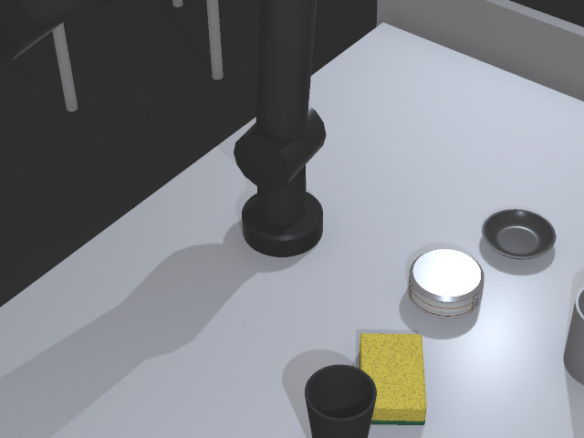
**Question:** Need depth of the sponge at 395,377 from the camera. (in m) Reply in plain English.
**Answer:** The sponge at 395,377 has a depth from the camera of 1.19 m.

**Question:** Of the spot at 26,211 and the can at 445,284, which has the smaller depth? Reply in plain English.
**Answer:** Checking the spot at 26,211 against the can at 445,284, the one with less depth is the can at 445,284.

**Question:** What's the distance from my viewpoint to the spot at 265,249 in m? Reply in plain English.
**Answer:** Along the camera's viewing axis, the spot at 265,249 is 1.36 m out.

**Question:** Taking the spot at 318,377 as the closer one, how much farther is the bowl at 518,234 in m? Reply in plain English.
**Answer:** Subtracting the depth of the spot at 318,377 from that of the bowl at 518,234 gives 0.28 m.

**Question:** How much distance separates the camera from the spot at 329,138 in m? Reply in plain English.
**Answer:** The image puts the spot at 329,138 at a depth of 1.55 m.

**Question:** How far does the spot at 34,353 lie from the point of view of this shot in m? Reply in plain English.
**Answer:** The distance from the camera to the spot at 34,353 is 1.27 m.

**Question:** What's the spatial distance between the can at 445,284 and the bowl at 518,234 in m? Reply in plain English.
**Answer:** Going straight from the can at 445,284 to the bowl at 518,234 covers 0.16 m.

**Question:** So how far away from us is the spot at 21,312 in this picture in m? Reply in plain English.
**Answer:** Measured from the camera, the spot at 21,312 is 1.31 m away.

